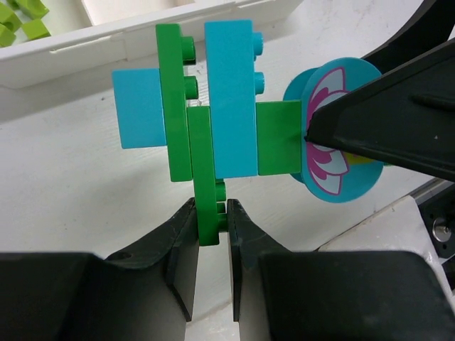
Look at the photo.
To focus on the small yellow-green lego cube seen at (33, 28) instead of the green brick seen at (279, 118), should a photographer set the lens nearer or farther?
Farther.
Is this statement false or true: the small yellow-green lego cube seen at (33, 28) is not to the left of the green brick seen at (279, 118)?
False.
If the blue brick seen at (136, 87) were pushed sideways until it fit snugly against the green brick seen at (279, 118), which way would it travel in the photo, right or left?
Right.
Would 'it's to the left of the blue brick seen at (136, 87)' be a correct hint for locating the small yellow-green lego cube seen at (33, 28) in this photo?
Yes.
